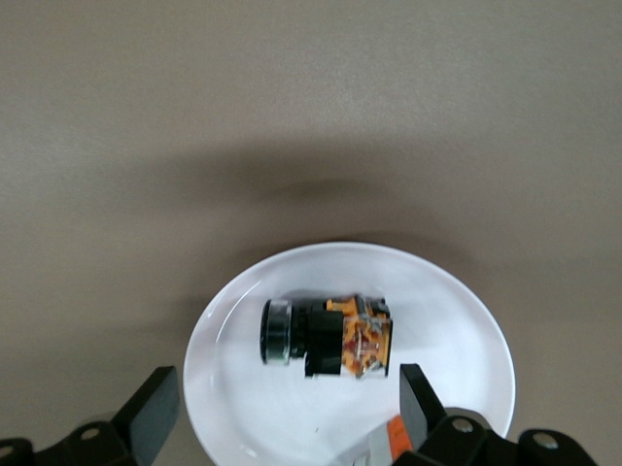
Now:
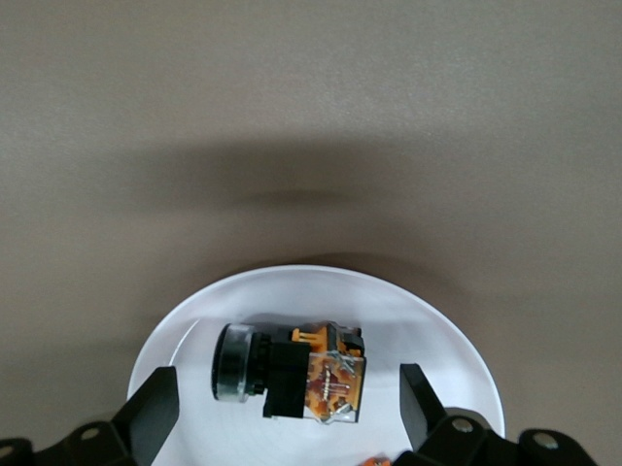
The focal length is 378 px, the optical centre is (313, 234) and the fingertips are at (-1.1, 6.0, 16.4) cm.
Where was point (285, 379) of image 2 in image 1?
[323, 343]
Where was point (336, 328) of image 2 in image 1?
[363, 298]
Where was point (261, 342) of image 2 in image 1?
[300, 312]
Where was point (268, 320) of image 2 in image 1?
[304, 295]
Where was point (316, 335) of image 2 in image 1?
[347, 304]
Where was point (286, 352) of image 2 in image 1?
[322, 320]
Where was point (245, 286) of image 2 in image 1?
[282, 266]
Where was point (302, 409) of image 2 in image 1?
[339, 367]
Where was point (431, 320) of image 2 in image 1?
[446, 285]
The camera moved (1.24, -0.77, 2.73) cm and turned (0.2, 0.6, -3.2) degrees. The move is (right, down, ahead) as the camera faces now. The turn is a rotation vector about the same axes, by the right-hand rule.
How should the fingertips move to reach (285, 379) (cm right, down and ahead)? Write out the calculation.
In image 1: (323, 343)
Lens distortion: small
Corrected for the turn = (323, 343) rotated by (-0.2, -0.6, 3.2) degrees = (313, 345)
Shift in y = 345 - 379 = -34 px
Pixels from centre = 345 - 234 = 111 px
Depth = (focal length · move down - pixels from centre · move ahead) / shift = (378 · (-0.77) - 111 · 2.73) / (-34) = (-291.06 - 303.03) / (-34) = -594.09 / (-34) = 17.5 cm
Right of the camera = (x - centre x) · depth / focal length = (285 - 313) · 17.5 / 378 = -1.3 cm
Down from the camera = (y - centre y) · depth / focal length = (379 - 234) · 17.5 / 378 = 6.7 cm
Offset = (right, down, depth) - fingertips = (-1.3, 6.7, 17.5) - (-1.1, 6.0, 16.4) = (-0.2, 0.7, 1.1) cm
Between the fingers? maybe
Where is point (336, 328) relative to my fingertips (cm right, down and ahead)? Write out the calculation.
In image 1: (363, 298)
Lens distortion: small
Corrected for the turn = (363, 298) rotated by (-0.2, -0.6, 3.2) degrees = (355, 302)
Shift in y = 302 - 328 = -26 px
Pixels from centre = 302 - 234 = 68 px
Depth = (focal length · move down - pixels from centre · move ahead) / shift = (378 · (-0.77) - 68 · 2.73) / (-26) = (-291.06 - 185.64) / (-26) = -476.7 / (-26) = 18.3 cm
Right of the camera = (x - centre x) · depth / focal length = (336 - 313) · 18.3 / 378 = 1.1 cm
Down from the camera = (y - centre y) · depth / focal length = (328 - 234) · 18.3 / 378 = 4.6 cm
Offset = (right, down, depth) - fingertips = (1.1, 4.6, 18.3) - (-1.1, 6.0, 16.4) = (2.2, -1.4, 1.9) cm
Between the fingers? no
